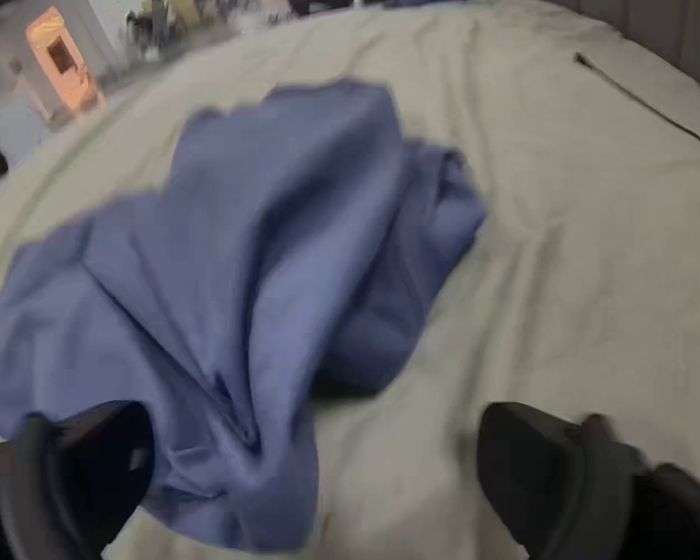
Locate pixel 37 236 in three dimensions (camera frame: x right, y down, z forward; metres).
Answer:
(-0.402, -0.051, 0.272)

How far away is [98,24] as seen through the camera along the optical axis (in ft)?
11.41

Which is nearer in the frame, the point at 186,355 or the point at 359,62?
the point at 186,355

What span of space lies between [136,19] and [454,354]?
24.871 feet

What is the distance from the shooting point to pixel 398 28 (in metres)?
0.44

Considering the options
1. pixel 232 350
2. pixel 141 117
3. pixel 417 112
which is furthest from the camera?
pixel 141 117

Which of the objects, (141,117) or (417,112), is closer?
(417,112)

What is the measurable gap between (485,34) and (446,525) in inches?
22.60

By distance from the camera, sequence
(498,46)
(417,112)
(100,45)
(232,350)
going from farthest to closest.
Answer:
1. (100,45)
2. (498,46)
3. (417,112)
4. (232,350)

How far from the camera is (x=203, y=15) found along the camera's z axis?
4341 millimetres

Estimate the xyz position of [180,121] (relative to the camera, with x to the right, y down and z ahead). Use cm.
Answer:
(-22.5, -21.4, 35.1)

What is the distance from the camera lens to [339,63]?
35.7cm

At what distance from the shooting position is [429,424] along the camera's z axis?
120 mm

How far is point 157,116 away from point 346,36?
354 millimetres

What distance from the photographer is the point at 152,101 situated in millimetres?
473

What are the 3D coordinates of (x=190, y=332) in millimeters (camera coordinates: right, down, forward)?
(-87, 30, 159)

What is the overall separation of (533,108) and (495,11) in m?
0.52

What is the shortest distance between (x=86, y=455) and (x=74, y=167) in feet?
1.77

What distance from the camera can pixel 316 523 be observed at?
0.10m

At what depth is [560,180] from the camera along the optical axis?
0.18 m

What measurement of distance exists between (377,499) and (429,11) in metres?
0.80

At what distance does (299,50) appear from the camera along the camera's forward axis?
1.463 feet

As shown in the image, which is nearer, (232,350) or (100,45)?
(232,350)
